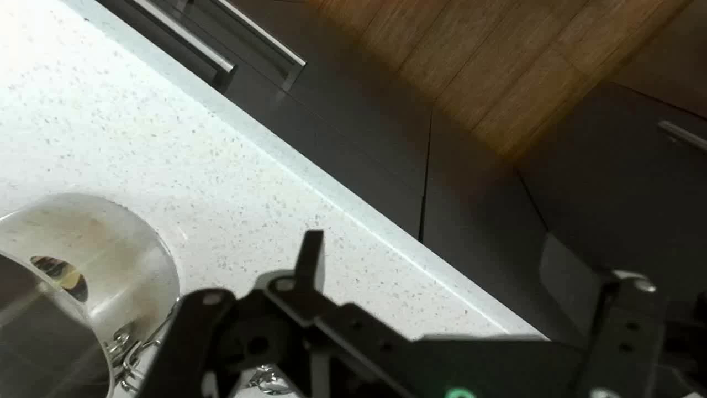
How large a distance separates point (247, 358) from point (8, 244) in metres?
0.269

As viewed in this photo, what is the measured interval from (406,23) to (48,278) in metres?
0.996

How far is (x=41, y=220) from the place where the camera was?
0.304m

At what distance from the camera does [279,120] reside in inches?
16.39

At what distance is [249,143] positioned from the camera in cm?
31.0

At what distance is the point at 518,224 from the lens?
681 millimetres

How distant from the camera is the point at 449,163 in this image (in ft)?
2.338

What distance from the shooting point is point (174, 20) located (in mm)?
362

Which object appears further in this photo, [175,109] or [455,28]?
[455,28]

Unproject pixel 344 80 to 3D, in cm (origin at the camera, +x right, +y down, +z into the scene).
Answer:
(-2.1, -20.6, 69.7)

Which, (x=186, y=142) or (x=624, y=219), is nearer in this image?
(x=186, y=142)

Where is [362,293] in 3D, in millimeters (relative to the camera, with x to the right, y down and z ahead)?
(5, 79, 347)

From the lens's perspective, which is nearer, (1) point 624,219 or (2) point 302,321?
(2) point 302,321

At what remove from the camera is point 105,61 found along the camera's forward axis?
0.303 m

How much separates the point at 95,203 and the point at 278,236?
6.21 inches

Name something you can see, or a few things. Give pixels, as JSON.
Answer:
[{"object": "spoons", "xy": [269, 382]}]

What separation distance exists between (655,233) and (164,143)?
0.621 m

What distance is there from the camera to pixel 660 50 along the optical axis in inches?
35.62
